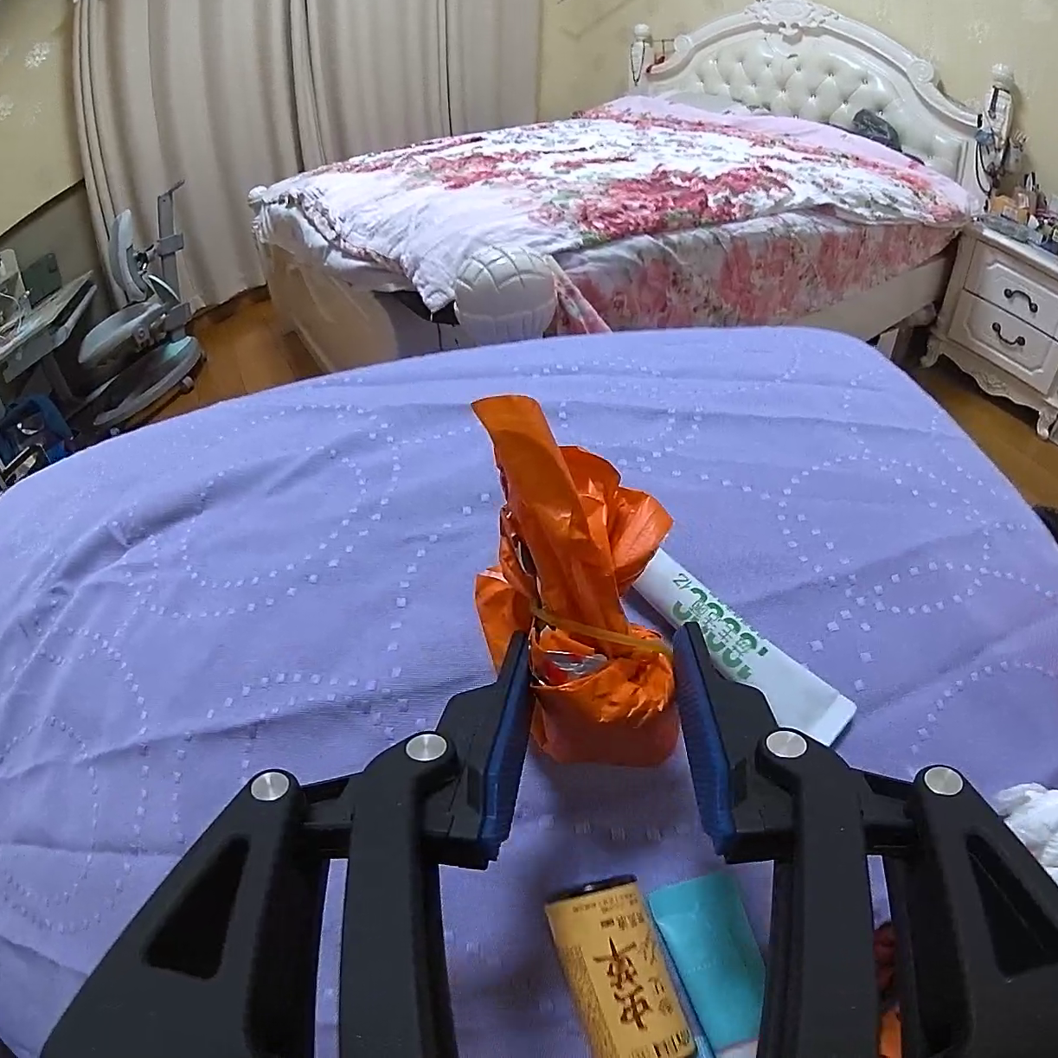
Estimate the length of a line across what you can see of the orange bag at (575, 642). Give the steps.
Physical size ~ 7.7 cm
Edges: (570, 446), (579, 761)
Size in pixels = sqrt((579 - 570)**2 + (761 - 446)**2) = 315 px
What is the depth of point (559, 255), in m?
0.490
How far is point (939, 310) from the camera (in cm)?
142.6
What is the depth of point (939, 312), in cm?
143.4
